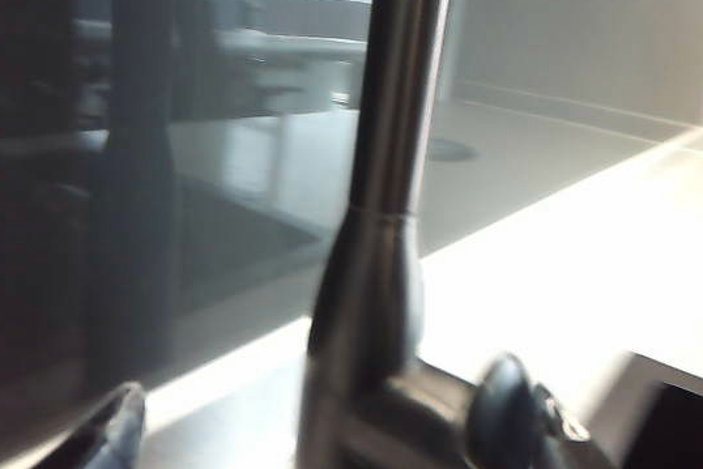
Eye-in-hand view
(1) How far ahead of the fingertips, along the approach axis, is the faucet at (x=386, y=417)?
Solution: 2.2 in.
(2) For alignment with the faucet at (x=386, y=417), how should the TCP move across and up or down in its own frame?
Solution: Right by 0.3 in; down by 2.8 in.
